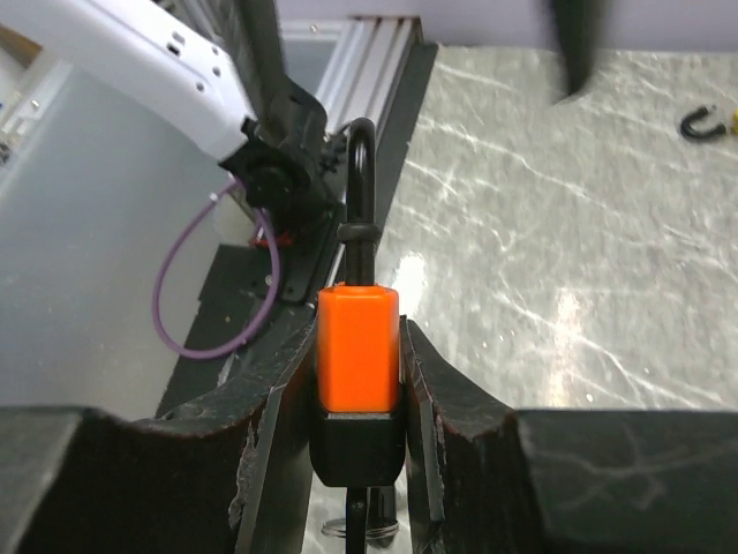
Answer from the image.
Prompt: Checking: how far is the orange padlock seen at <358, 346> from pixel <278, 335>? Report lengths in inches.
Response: About 13.6 inches.

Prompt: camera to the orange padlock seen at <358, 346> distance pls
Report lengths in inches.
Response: About 3.8 inches.

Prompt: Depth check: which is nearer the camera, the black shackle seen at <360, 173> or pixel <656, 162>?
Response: The black shackle seen at <360, 173>.

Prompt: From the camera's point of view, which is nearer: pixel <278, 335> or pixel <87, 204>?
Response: Pixel <278, 335>.

